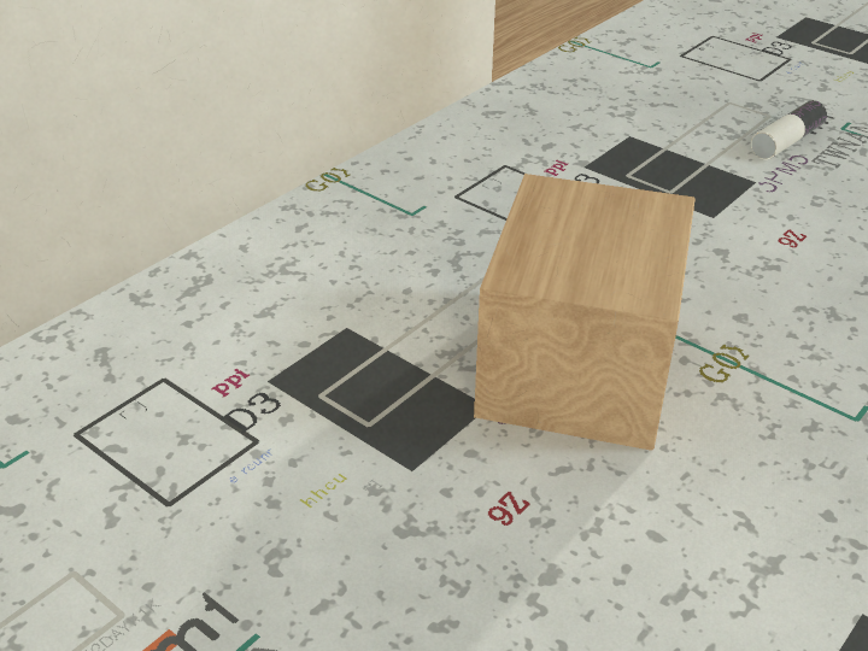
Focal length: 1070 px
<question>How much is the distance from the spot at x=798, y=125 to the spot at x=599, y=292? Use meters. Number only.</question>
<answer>0.244</answer>
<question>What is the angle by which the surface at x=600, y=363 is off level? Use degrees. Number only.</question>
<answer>90</answer>
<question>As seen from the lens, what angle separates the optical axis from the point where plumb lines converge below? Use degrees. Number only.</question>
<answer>52</answer>
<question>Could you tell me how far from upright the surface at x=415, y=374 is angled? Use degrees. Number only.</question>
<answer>90</answer>
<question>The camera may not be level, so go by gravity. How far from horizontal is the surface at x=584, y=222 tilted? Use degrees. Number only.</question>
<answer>0</answer>
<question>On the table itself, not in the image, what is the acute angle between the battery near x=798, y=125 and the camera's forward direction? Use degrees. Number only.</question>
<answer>44</answer>
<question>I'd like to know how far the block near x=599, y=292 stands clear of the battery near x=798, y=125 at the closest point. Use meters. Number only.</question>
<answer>0.146</answer>
